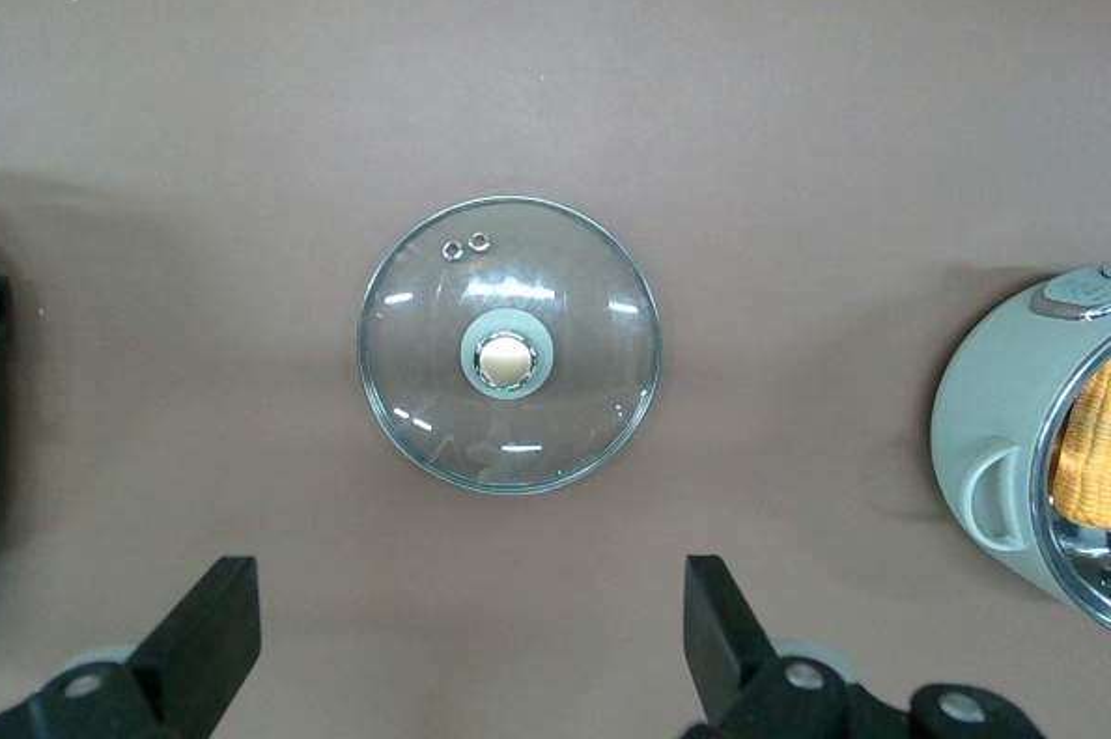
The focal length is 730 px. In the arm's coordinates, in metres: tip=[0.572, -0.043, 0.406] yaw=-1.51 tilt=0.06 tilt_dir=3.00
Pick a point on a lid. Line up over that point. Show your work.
Lid: at (510, 318)
Where the gripper would land: (512, 307)
Gap right in the picture ≈ -0.001 m
Gap up in the picture ≈ -0.007 m
Picture right, in the arm's axes = (cos(yaw), sin(yaw)) = (cos(-1.51), sin(-1.51)) = (0.061, -0.998)
Picture up, in the arm's axes = (-sin(yaw), cos(yaw)) = (0.998, 0.061)
Move = gap right · picture right + gap up · picture up = -0.001 · (0.061, -0.998) + (-0.007) · (0.998, 0.061) = (-0.007, 0.001) m
Goal = tip + move = (0.572, -0.043) + (-0.007, 0.001) = (0.565, -0.042) m
Length of the move = √((-0.007)² + 0.001²) = 0.007 m
Lined up before the move (within 0.02 m)? 0.007 < 0.02, so yes
